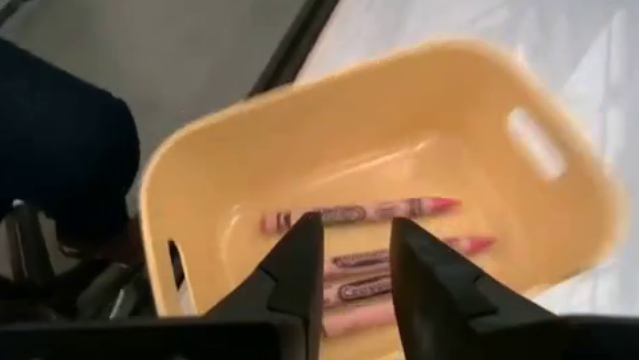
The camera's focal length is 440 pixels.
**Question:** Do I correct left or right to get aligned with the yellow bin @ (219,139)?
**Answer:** Left

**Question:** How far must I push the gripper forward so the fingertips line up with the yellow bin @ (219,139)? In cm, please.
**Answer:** Approximately 7.2 centimetres

